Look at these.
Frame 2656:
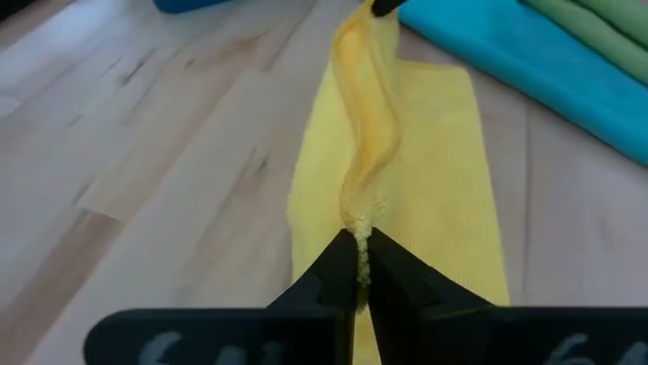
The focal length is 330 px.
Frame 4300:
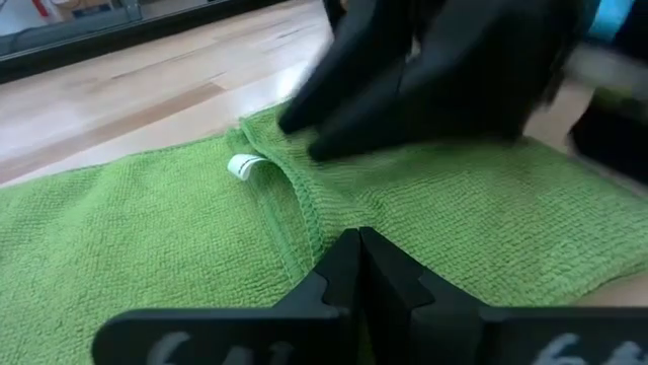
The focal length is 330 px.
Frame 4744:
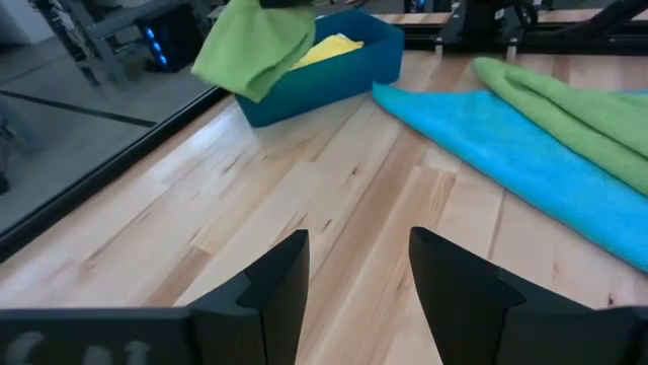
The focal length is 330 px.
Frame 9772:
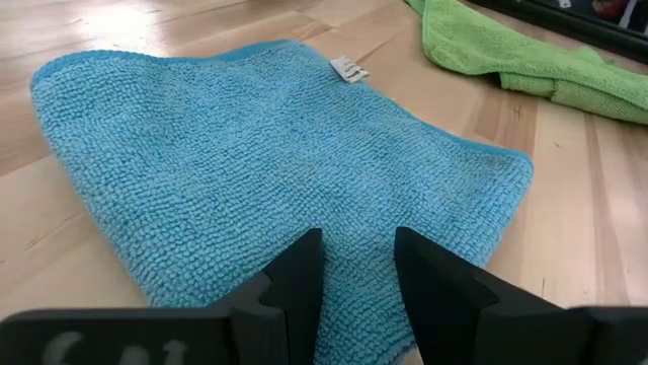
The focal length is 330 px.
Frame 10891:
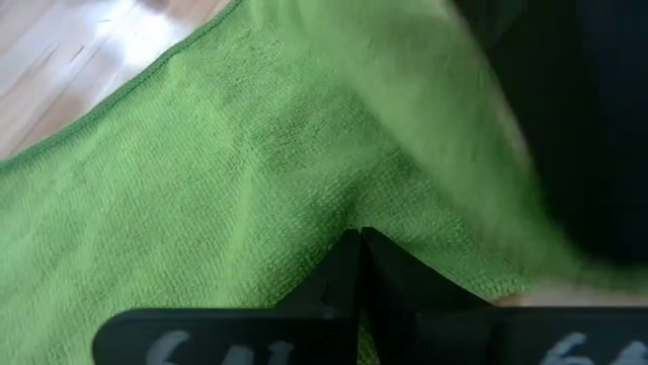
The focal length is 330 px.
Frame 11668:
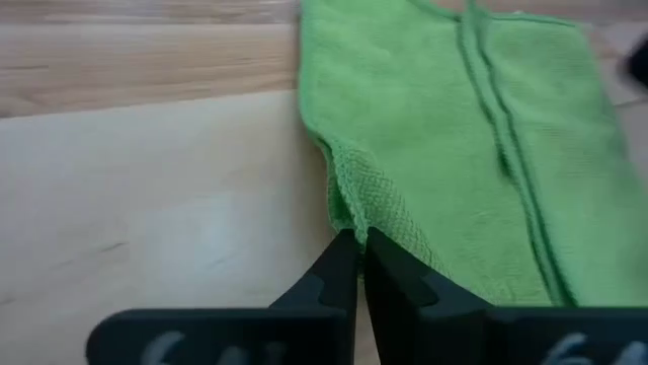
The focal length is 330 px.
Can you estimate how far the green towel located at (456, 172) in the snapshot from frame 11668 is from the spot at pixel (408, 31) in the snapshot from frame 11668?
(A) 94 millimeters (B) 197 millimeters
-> (A) 94 millimeters
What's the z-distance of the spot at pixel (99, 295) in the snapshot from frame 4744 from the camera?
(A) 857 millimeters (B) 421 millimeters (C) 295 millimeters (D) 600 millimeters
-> (C) 295 millimeters
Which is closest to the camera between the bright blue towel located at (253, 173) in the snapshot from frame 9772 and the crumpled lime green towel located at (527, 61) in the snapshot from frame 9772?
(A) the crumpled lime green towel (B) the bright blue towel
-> (B) the bright blue towel
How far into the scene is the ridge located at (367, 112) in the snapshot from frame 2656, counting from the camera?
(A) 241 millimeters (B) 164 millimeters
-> (B) 164 millimeters
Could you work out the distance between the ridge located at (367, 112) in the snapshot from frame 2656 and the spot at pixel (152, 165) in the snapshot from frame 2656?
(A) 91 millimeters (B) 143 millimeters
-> (B) 143 millimeters
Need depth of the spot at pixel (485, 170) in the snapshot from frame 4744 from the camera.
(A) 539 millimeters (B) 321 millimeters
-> (B) 321 millimeters
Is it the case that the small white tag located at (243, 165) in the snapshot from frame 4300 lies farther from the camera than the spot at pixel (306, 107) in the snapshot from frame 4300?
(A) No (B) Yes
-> (B) Yes
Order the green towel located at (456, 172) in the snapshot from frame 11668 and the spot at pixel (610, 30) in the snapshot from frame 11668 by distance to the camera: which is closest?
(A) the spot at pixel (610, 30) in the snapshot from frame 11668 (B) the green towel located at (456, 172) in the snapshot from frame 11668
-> (B) the green towel located at (456, 172) in the snapshot from frame 11668
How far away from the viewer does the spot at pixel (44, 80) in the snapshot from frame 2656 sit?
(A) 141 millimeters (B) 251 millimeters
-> (B) 251 millimeters
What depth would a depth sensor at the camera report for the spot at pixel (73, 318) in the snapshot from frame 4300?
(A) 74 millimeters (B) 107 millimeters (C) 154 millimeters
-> (B) 107 millimeters
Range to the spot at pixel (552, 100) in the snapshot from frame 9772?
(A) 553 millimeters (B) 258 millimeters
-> (B) 258 millimeters
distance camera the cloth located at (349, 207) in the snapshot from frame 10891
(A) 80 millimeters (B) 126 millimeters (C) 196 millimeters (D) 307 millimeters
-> (B) 126 millimeters
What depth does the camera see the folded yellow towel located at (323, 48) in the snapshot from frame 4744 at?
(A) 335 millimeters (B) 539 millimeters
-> (B) 539 millimeters
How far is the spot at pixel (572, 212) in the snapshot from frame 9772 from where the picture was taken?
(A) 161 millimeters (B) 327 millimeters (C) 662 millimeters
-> (A) 161 millimeters
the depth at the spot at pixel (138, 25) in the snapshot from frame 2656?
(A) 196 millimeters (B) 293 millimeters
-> (B) 293 millimeters
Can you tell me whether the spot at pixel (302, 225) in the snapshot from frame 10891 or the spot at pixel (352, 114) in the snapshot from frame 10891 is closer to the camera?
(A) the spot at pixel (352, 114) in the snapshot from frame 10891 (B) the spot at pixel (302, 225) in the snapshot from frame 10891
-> (B) the spot at pixel (302, 225) in the snapshot from frame 10891
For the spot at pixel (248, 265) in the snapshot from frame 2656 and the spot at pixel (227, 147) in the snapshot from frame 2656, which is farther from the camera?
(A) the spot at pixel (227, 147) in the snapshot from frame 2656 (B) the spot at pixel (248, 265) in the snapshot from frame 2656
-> (A) the spot at pixel (227, 147) in the snapshot from frame 2656
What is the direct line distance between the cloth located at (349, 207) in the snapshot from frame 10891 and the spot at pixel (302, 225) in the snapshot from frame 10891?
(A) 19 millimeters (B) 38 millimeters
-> (A) 19 millimeters
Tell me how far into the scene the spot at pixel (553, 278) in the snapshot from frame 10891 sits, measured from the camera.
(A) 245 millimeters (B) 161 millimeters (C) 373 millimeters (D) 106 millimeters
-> (D) 106 millimeters
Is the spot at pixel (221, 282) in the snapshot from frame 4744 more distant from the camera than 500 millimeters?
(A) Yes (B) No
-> (B) No
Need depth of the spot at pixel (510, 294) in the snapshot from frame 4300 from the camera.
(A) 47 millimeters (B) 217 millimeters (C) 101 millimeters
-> (C) 101 millimeters
